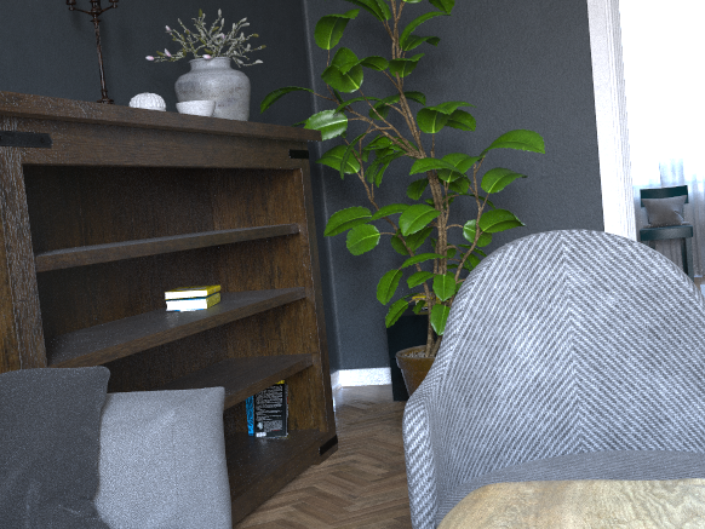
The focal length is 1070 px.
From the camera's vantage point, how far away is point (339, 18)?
4085mm

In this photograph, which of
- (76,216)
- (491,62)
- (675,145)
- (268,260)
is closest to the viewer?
(76,216)

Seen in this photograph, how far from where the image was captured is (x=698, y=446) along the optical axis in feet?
6.07

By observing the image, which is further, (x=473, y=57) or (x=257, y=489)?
(x=473, y=57)

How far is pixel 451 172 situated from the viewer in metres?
4.04

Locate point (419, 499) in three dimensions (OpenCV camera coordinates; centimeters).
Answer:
(11, 37, 167)

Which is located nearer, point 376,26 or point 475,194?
point 475,194

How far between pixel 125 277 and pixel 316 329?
30.7 inches

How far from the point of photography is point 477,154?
16.7 ft

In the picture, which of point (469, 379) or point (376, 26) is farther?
point (376, 26)

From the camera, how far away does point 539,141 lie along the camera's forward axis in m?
3.72

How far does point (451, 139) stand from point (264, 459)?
7.04 ft

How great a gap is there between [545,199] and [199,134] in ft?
7.81

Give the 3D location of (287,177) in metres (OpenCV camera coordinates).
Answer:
(-0.23, -0.31, 3.89)

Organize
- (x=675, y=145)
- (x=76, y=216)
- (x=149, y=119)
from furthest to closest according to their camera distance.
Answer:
(x=675, y=145) > (x=76, y=216) > (x=149, y=119)

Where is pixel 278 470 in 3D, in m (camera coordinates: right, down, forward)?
(-0.23, 0.65, 3.39)

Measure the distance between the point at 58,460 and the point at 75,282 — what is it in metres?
1.48

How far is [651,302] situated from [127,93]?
217cm

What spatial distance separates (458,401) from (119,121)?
45.2 inches

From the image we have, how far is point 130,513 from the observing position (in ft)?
5.82

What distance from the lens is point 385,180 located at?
5232 millimetres

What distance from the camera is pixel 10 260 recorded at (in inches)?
85.2

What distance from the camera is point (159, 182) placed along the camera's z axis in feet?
11.9
